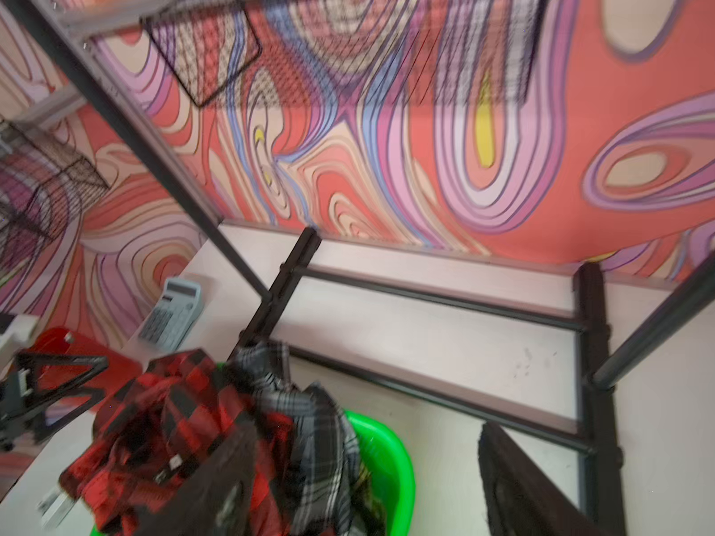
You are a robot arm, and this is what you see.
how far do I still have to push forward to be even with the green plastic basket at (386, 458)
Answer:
17.1 centimetres
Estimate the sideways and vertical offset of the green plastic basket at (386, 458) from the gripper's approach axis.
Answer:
right 1.3 centimetres, then down 27.4 centimetres
